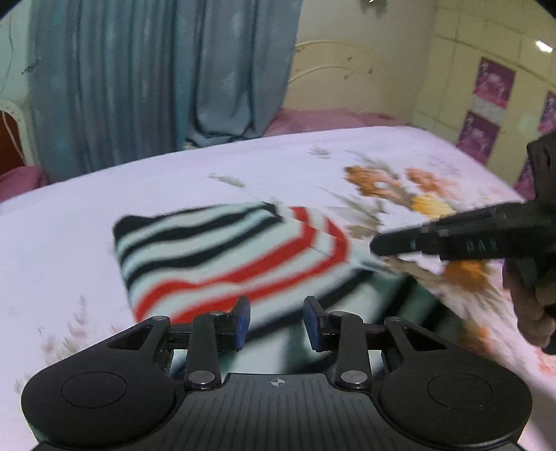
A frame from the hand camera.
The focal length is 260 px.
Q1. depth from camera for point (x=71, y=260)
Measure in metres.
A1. 0.233 m.

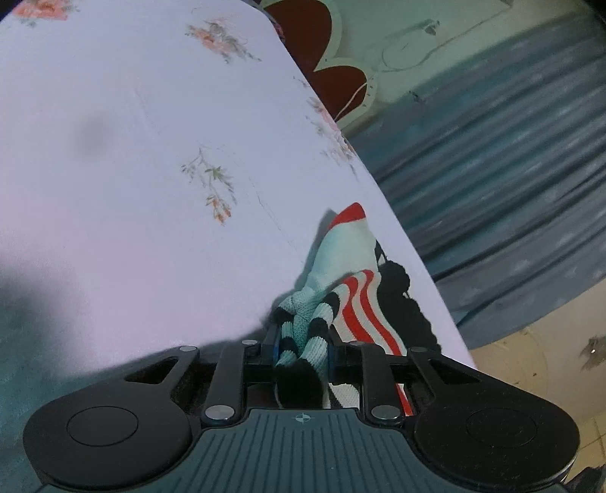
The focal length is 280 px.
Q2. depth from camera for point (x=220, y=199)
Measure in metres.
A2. 0.160 m.

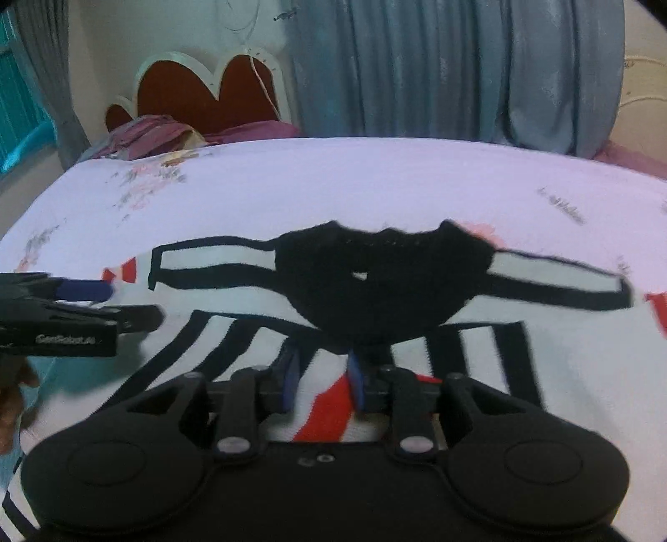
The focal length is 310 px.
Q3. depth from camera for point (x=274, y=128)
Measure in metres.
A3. 1.389 m.

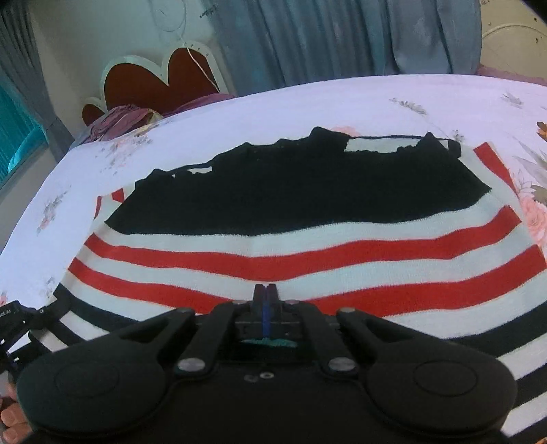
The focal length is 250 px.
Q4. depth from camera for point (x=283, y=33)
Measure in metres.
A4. 1.081 m.

